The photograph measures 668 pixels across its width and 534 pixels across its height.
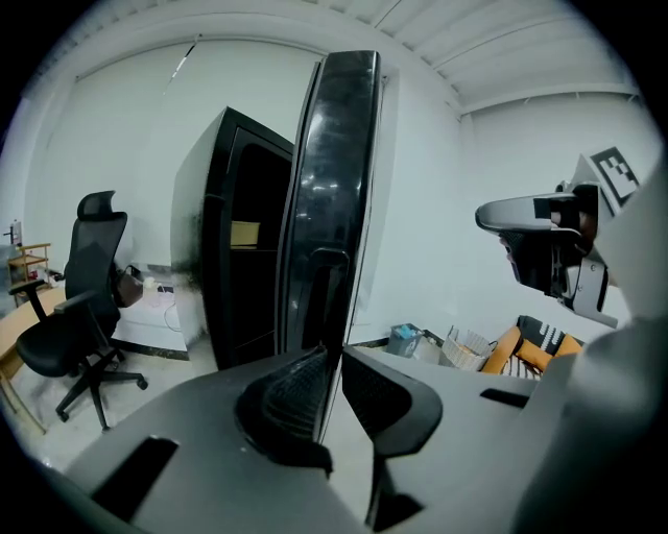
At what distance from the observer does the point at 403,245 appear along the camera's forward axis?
1.162 meters

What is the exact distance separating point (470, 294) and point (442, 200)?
94.5 cm

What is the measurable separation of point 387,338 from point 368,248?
83.1cm

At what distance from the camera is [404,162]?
39.53 inches

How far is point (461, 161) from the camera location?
122.0 centimetres

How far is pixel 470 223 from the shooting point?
1.269 m

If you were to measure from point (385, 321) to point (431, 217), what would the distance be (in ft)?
3.254

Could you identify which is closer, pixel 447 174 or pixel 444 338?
pixel 447 174

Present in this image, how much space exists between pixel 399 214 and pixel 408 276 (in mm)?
520

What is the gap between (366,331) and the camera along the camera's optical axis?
1227 mm

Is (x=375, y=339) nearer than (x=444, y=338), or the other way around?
(x=375, y=339)

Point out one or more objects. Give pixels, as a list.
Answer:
- open fridge door (339, 158)

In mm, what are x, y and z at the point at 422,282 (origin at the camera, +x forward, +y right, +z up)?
(1315, 801, -130)

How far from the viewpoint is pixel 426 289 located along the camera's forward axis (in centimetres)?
135.4

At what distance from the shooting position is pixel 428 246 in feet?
4.125

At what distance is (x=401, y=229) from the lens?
112.7 centimetres

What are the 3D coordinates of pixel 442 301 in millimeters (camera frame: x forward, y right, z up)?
(1485, 1168, -370)

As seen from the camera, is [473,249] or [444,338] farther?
[444,338]
